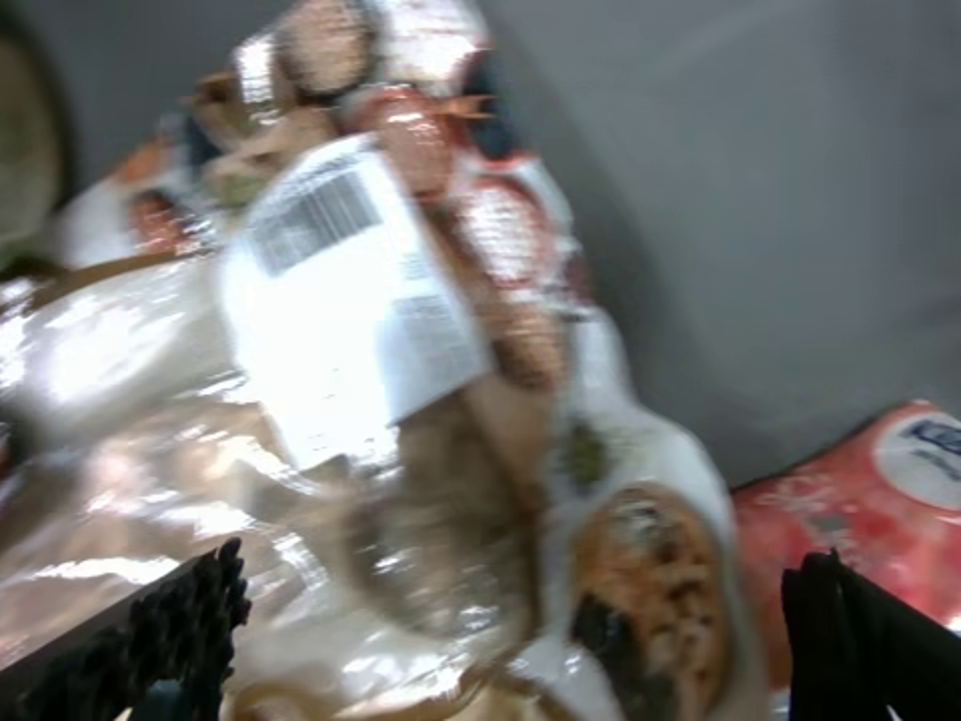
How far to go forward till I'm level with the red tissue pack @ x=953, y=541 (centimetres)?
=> 1.9 cm
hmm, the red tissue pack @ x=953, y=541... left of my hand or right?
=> right
